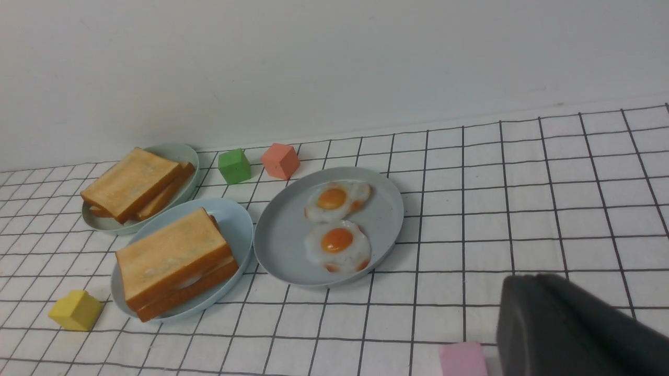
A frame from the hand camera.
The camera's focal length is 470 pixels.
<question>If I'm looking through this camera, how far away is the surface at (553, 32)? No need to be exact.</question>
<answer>roughly 55 cm</answer>
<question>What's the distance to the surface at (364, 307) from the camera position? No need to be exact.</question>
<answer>roughly 49 cm</answer>
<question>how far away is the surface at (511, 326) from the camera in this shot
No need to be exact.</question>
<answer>roughly 9 cm</answer>
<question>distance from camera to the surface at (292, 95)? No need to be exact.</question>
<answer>roughly 68 cm</answer>
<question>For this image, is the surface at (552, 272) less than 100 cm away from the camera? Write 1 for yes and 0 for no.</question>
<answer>1</answer>
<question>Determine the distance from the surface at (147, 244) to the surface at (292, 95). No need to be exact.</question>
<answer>roughly 28 cm</answer>
